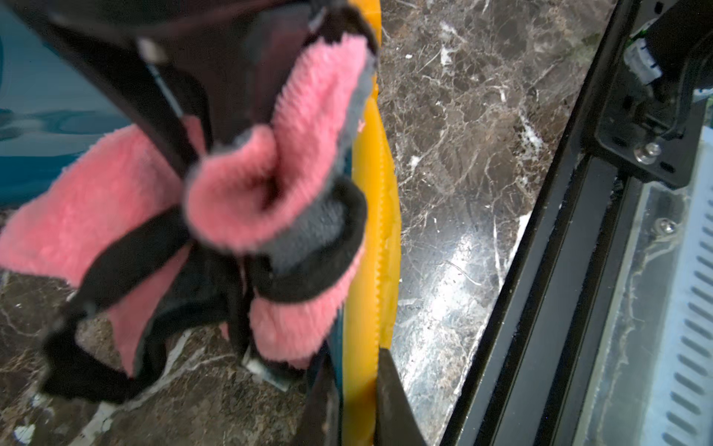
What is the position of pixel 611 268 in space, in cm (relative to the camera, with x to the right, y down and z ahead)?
(16.9, 2.9, 16.2)

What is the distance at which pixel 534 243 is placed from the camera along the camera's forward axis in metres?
0.168

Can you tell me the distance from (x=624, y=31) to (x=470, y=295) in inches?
10.46

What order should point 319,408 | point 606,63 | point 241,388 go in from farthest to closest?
point 606,63
point 241,388
point 319,408

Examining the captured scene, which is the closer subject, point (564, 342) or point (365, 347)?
point (365, 347)

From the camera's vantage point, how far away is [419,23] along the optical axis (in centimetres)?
21.3

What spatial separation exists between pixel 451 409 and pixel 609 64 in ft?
0.933

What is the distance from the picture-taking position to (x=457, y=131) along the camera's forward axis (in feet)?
0.616

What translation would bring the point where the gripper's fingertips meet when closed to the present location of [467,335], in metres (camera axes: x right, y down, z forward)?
(0.069, 0.014, 0.056)

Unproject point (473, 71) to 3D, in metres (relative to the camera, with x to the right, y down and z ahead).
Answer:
(0.098, -0.115, 0.203)

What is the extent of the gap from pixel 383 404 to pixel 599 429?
163 millimetres

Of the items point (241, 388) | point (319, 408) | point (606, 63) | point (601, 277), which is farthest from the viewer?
point (606, 63)

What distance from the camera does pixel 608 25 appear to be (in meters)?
0.226

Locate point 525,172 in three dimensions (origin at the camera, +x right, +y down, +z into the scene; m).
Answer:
(0.126, -0.034, 0.182)

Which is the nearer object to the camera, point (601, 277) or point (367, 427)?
point (367, 427)

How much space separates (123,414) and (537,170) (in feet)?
0.968

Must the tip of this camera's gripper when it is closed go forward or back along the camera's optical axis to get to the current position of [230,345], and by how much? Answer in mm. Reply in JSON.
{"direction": "forward", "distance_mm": 48}

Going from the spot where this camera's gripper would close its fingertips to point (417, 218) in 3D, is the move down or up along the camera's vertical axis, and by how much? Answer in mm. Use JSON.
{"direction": "up", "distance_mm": 53}

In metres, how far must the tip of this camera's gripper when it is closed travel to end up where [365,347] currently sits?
0.040

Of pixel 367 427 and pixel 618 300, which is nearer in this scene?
pixel 367 427

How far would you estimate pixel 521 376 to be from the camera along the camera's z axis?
0.145 meters

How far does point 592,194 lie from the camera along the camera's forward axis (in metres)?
0.178

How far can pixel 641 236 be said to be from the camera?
0.551 ft

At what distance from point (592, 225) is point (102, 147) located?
0.876 ft

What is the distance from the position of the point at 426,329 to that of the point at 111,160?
0.533 feet

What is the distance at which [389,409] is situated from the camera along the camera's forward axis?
59 millimetres

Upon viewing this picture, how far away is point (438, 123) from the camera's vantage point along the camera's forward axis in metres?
0.188
